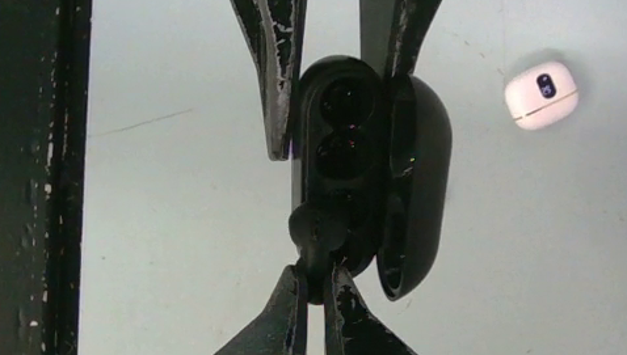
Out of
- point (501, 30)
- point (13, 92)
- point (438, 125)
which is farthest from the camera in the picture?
point (501, 30)

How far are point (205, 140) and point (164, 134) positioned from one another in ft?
0.10

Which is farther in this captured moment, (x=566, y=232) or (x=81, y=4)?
(x=566, y=232)

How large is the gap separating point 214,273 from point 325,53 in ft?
0.60

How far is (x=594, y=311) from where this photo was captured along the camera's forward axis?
448 mm

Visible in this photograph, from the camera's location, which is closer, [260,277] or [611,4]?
[260,277]

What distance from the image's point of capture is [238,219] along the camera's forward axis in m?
0.42

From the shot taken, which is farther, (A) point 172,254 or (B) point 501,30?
(B) point 501,30

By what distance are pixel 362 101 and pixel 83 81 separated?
315mm

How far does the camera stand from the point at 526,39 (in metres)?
0.45

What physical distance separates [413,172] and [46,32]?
34.8 cm

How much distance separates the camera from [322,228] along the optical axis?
0.14m

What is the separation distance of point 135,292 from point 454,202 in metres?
0.25

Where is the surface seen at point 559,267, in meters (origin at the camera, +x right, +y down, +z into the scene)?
(0.197, 0.073, 0.445)

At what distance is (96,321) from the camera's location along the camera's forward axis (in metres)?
0.40

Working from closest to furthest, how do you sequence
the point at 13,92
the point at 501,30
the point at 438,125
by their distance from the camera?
the point at 438,125
the point at 13,92
the point at 501,30

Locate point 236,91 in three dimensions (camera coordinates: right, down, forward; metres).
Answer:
(-0.056, -0.063, 0.418)

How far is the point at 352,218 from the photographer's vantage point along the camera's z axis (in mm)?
160

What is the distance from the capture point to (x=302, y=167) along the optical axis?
15.5 cm

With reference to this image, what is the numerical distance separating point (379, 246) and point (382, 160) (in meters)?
0.03

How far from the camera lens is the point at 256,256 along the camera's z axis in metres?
0.42

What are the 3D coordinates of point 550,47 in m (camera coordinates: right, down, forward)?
(0.187, -0.102, 0.448)

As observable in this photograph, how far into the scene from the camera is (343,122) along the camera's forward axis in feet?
0.50
